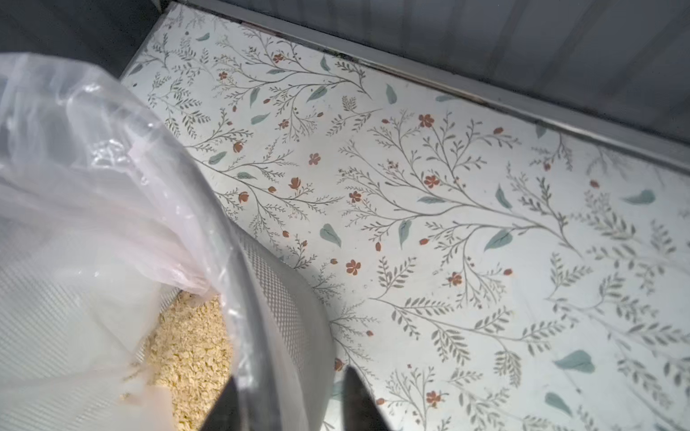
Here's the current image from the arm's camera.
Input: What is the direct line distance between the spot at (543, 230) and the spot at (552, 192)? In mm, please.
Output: About 42 mm.
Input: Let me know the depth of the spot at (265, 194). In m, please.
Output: About 0.398 m.
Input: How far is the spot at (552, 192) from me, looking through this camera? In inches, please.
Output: About 14.3 in.
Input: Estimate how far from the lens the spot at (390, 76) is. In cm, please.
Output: About 42.2 cm.
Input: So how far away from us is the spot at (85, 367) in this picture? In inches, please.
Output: About 9.6 in.
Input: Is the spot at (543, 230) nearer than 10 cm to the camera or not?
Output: No.
